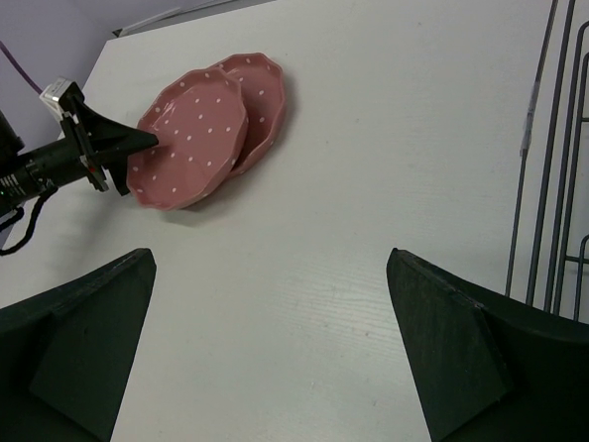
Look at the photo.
### Does the end effector need a leftward or rightward shift to align with the pink plate located at (197, 119)?
left

### How far forward, along the gripper's axis, is the pink plate located at (197, 119) from the tips of the jaws? Answer in centimeters. Just the number.
33

